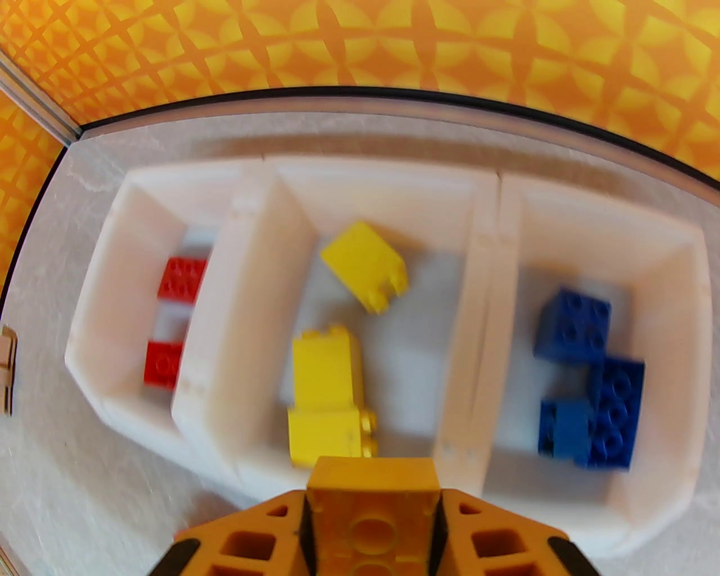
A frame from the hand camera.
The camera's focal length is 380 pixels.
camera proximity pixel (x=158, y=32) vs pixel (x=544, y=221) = pixel (x=544, y=221)
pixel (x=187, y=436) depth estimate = 16.6 cm
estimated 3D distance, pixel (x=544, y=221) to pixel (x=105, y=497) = 38.8 cm
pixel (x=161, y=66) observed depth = 29.8 cm
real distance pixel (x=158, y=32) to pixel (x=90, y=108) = 24.9 cm
